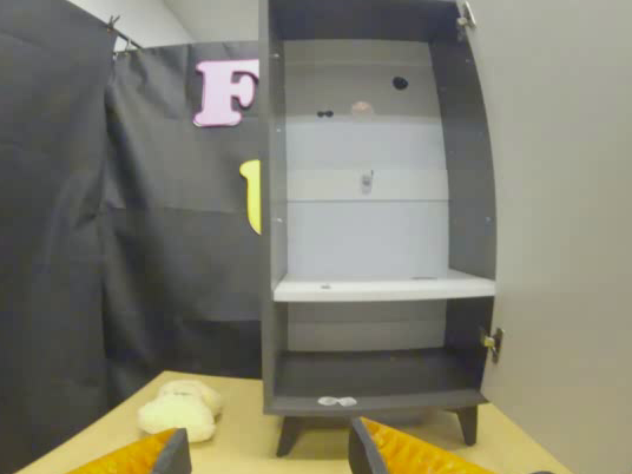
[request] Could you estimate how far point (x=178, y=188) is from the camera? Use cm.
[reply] That's 119.8 centimetres.
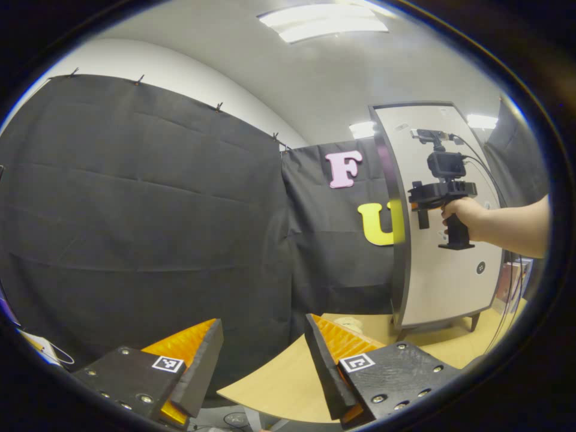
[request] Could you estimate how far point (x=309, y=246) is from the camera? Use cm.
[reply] That's 124.2 centimetres.
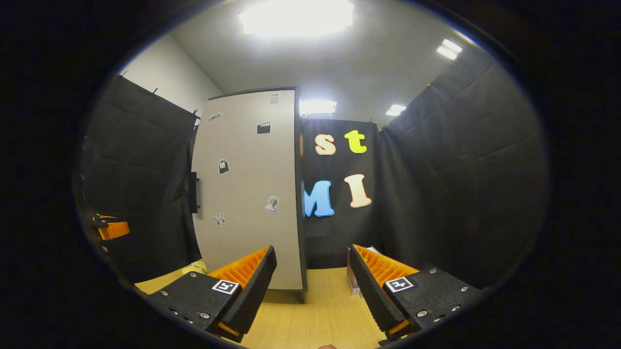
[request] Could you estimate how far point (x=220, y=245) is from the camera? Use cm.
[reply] That's 37.7 centimetres.
